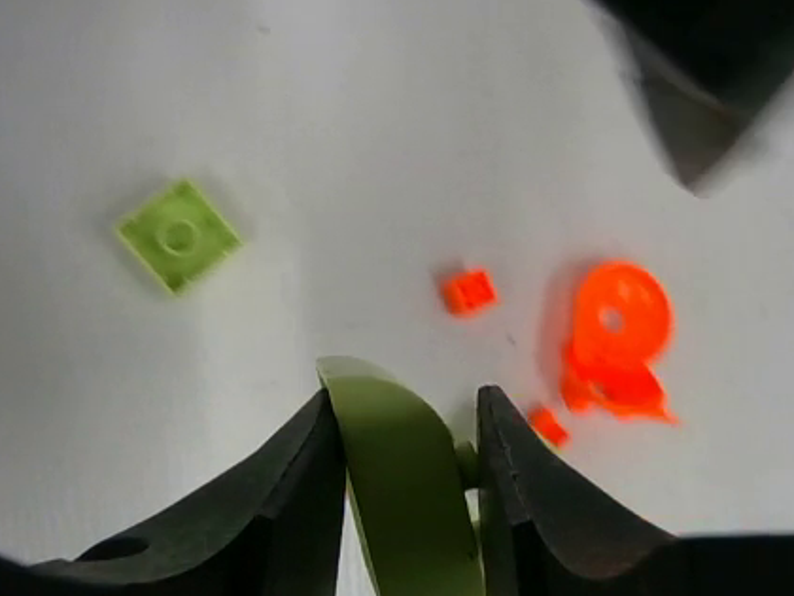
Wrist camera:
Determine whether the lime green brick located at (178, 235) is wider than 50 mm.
No.
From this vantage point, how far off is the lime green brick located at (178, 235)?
Roughly 255 mm.
